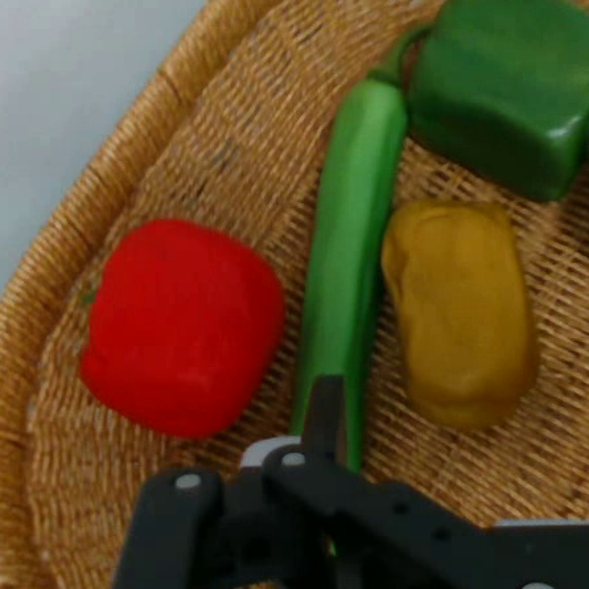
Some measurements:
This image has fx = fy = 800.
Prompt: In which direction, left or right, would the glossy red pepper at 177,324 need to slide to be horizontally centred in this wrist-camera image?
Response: right

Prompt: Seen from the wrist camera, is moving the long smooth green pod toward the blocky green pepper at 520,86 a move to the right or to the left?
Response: right

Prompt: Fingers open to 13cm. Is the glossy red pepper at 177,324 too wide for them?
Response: no

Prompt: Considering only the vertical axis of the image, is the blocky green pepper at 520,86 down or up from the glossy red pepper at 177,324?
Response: up

